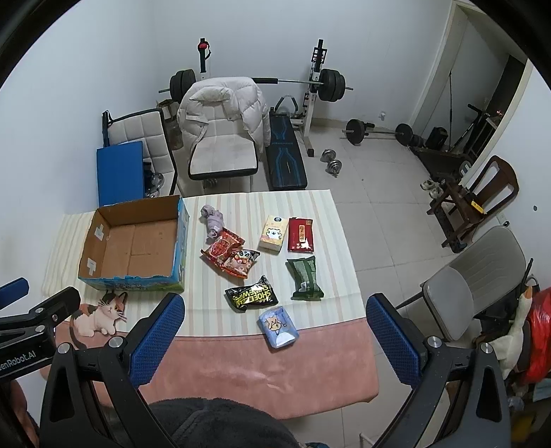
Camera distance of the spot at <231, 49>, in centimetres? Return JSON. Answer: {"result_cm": 141.4}
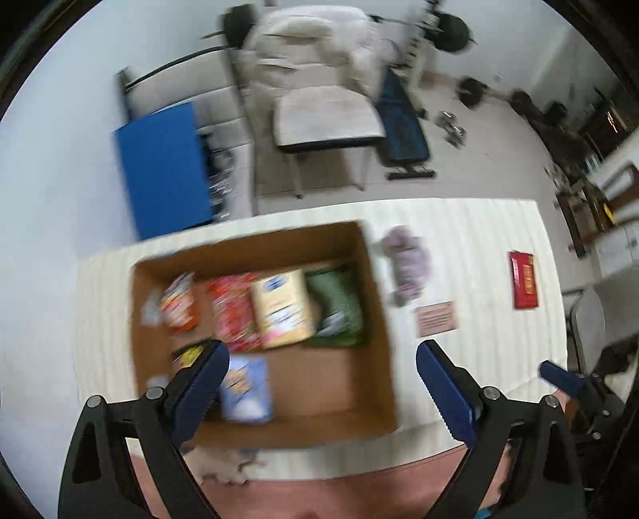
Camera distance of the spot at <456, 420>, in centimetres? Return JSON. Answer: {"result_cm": 6.9}
